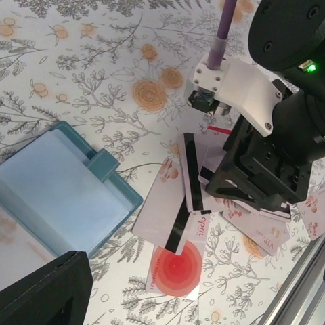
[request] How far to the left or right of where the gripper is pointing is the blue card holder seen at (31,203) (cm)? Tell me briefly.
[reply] For the blue card holder seen at (31,203): 13.7 centimetres to the left.
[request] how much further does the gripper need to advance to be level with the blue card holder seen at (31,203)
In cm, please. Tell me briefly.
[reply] It's 11.6 centimetres.
